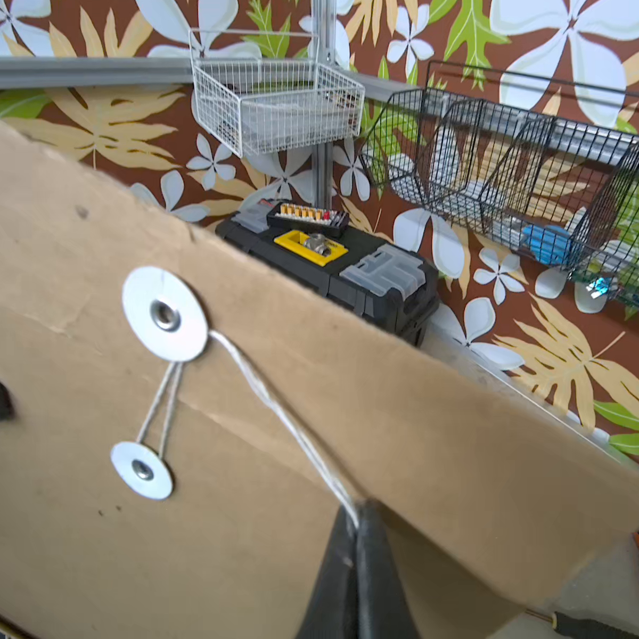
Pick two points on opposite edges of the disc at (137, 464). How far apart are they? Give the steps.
Real size: about 2.3 cm
Opposite edges: (119, 443), (166, 498)
Apparent size = sqrt((166 - 119)^2 + (498 - 443)^2) = 72 px
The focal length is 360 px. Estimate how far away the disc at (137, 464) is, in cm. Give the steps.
Depth = focal length * real size / apparent size = 360 * 2.3 / 72 = 11.5 cm
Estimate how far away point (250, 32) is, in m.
0.642
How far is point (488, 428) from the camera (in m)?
0.076
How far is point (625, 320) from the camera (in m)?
0.521
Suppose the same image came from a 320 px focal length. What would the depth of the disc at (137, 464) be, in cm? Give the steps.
Depth = focal length * real size / apparent size = 320 * 2.3 / 72 = 10.2 cm
